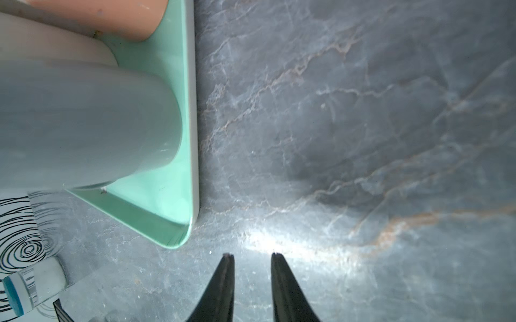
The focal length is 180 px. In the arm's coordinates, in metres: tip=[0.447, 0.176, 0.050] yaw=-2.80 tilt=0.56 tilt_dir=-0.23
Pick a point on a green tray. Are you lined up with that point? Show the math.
Green tray: pixel (151, 200)
Going straight down, the gripper lands at: (279, 226)
Error right in the picture ≈ -0.145 m
Error up in the picture ≈ -0.008 m, ignoring height (the point only appears above the landing spot because of the viewpoint)
Picture right, in the arm's axes = (cos(yaw), sin(yaw)) = (cos(-2.80), sin(-2.80)) = (-0.942, -0.335)
Picture up, in the arm's axes = (-sin(yaw), cos(yaw)) = (0.335, -0.942)
Move = error right × picture right + error up × picture up = -0.145 × (-0.942, -0.335) + (-0.008) × (0.335, -0.942) = (0.134, 0.056) m
Target = tip + move = (0.447, 0.176) + (0.134, 0.056) = (0.581, 0.232) m
Distance to move = √(0.134² + 0.056²) = 0.145 m
Lined up (within 0.02 m)? 0.145 ≥ 0.02, so no
